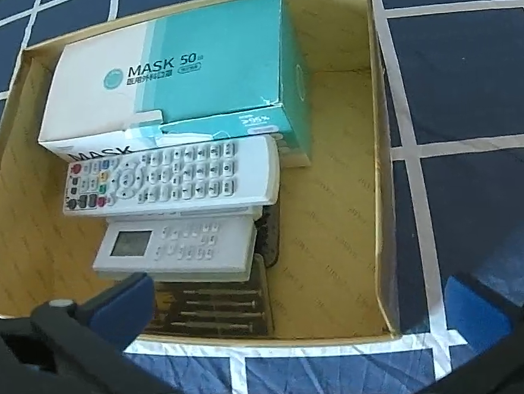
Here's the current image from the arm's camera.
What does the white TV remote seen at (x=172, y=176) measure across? 0.050 metres
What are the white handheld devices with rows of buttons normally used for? They are used to control appliances from a distance.
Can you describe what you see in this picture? An open cardboard box on a dark blue cloth with pale lines holds a teal and white box of masks, two white remotes and a dark case of slim metal tools, with gripper fingers showing at the bottom.
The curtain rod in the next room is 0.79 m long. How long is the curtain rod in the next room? The curtain rod is 0.79 m long.
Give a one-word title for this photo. Storage
